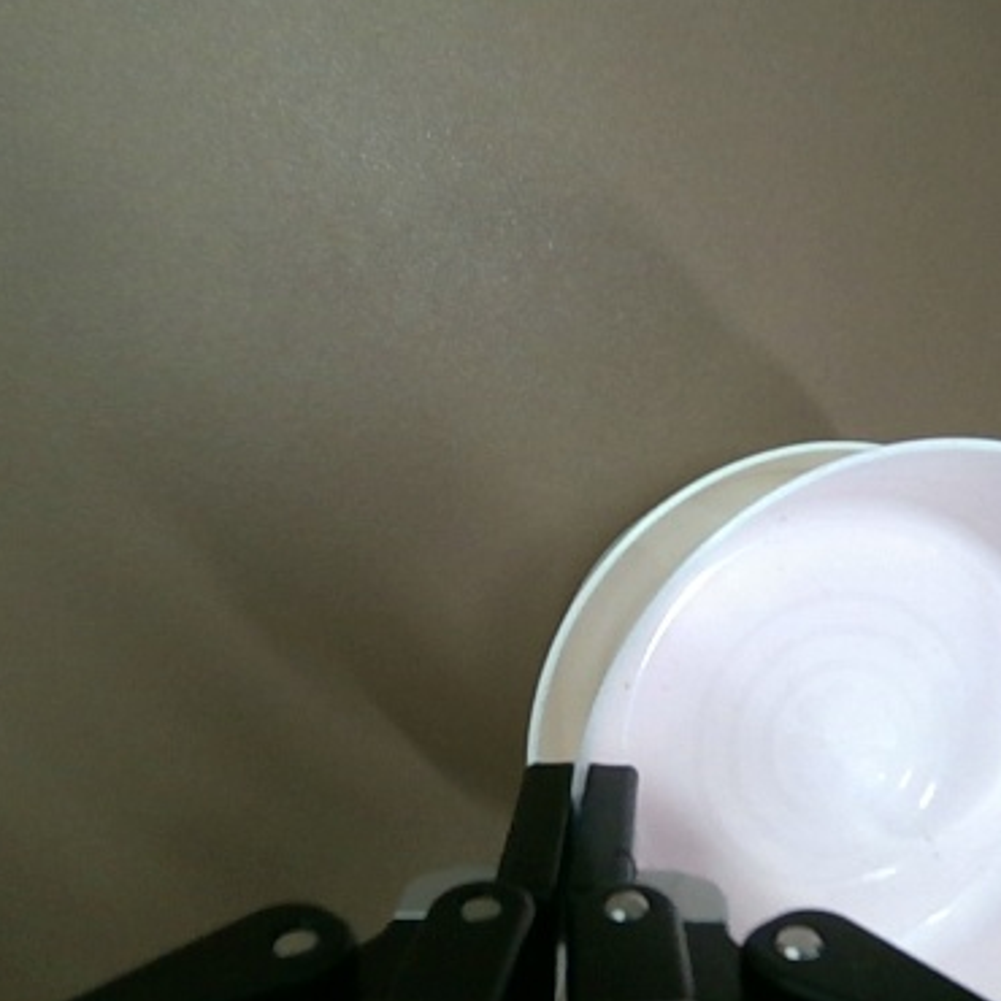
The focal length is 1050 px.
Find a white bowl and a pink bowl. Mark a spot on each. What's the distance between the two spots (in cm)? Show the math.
White bowl: pixel (580, 645), depth: about 22.5 cm
Pink bowl: pixel (959, 745), depth: about 20.4 cm
Difference in the image plane: about 7.7 cm
Depth difference = 22.5 - 20.4 = 2.1 cm
Straight-line distance = sqrt(difference in the image plane^2 + depth difference^2) = sqrt(7.7^2 + 2.1^2) = 8.0 cm
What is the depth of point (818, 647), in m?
0.20
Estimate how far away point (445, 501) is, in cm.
22.6
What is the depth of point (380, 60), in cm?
21.6
